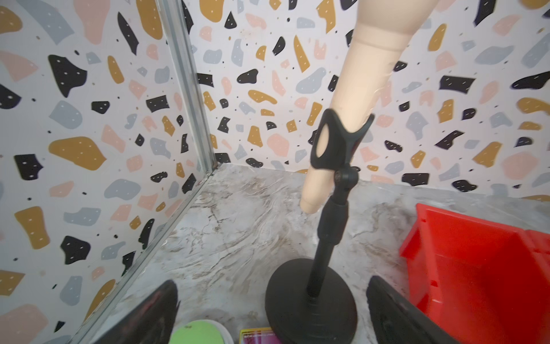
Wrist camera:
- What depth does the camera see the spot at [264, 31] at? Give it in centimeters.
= 36.0
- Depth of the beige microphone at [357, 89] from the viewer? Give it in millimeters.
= 143
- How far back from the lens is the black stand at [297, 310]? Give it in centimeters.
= 22.4
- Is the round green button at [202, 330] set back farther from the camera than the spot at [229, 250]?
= No.
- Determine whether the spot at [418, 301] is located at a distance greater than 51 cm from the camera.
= No.
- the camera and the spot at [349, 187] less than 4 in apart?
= No.
